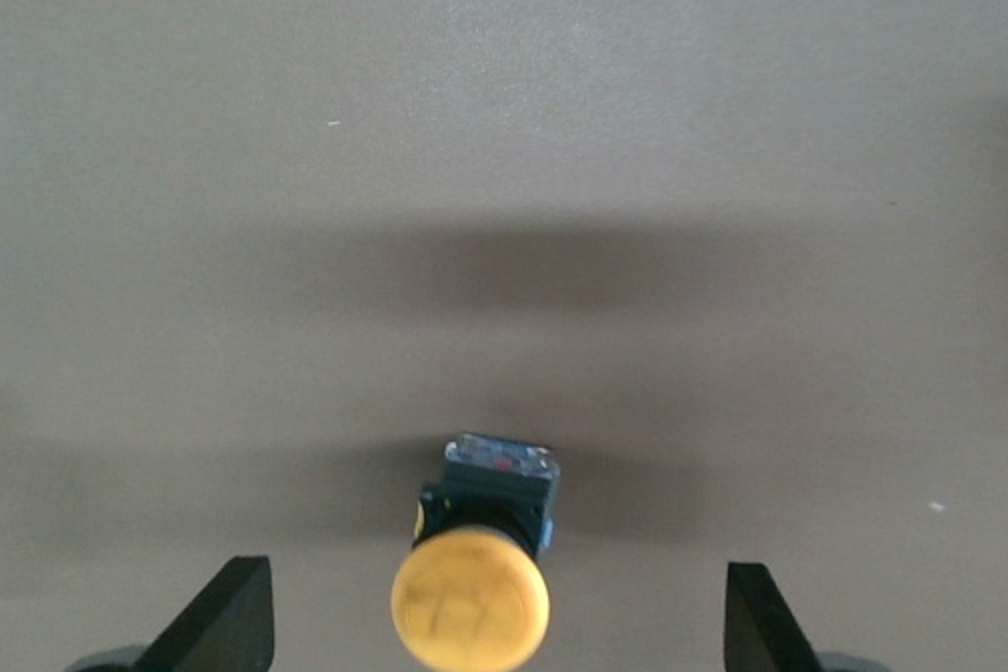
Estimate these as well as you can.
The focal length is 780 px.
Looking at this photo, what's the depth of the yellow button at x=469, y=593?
18.6 cm
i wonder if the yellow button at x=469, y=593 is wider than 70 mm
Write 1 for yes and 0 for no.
0
